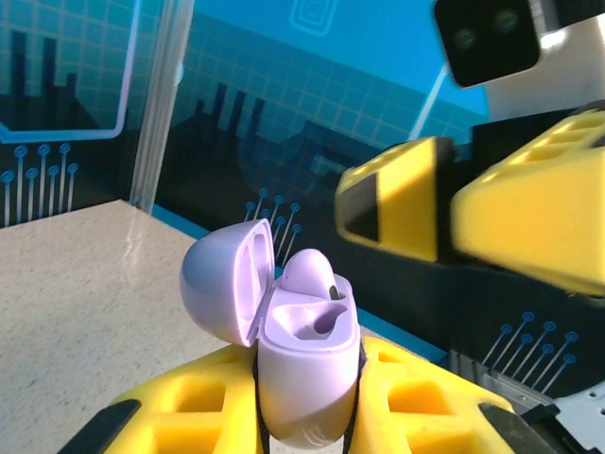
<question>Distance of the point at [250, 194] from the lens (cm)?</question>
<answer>Maybe 76 cm.</answer>
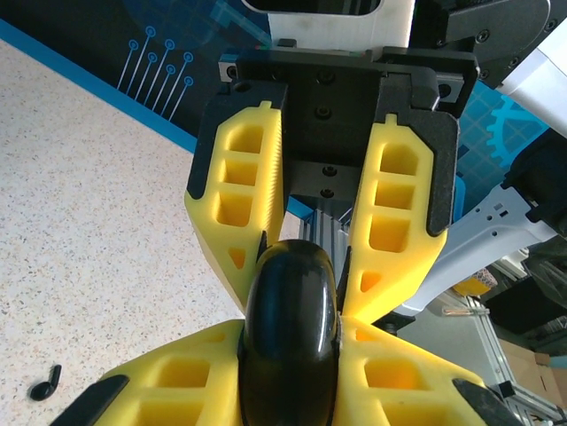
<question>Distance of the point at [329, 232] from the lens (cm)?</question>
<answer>Maybe 75 cm.</answer>
